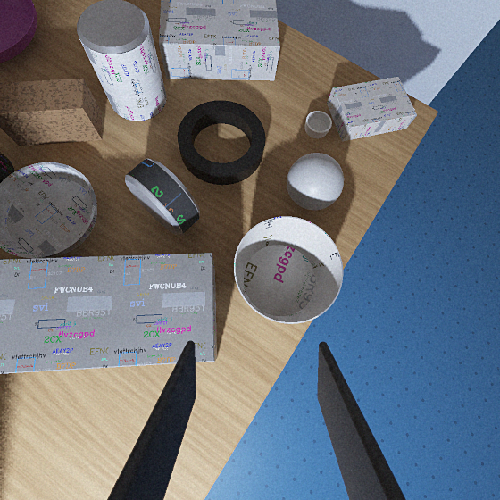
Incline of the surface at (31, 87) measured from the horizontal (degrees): 0 deg
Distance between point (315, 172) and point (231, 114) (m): 0.149 meters
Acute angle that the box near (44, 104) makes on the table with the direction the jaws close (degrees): 8 deg
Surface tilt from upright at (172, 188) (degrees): 65 deg
